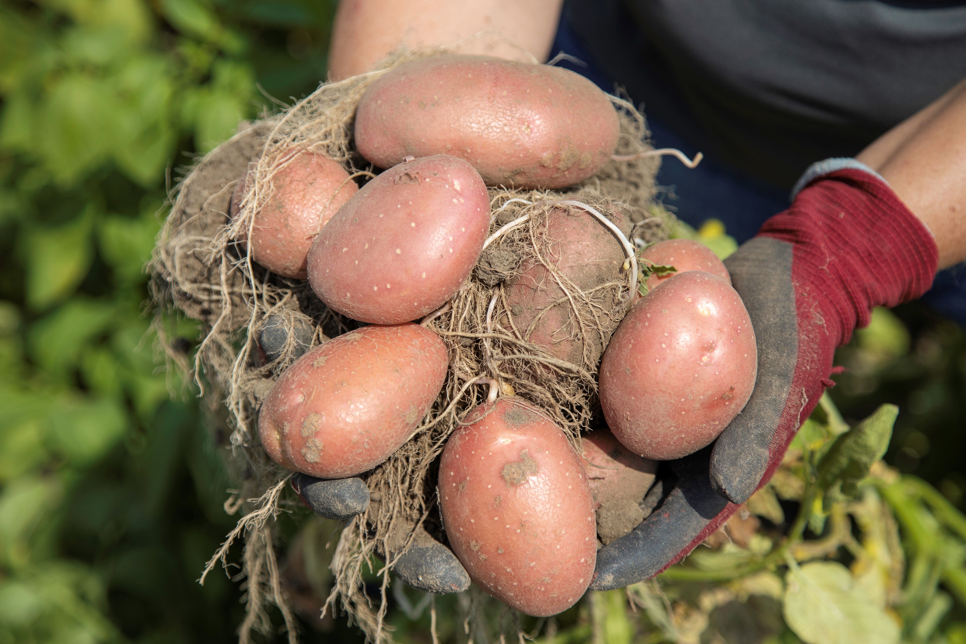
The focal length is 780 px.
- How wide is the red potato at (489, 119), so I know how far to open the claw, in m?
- about 0.048 meters
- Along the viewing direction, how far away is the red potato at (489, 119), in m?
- about 0.301 meters
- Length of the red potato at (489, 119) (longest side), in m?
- about 0.103 meters
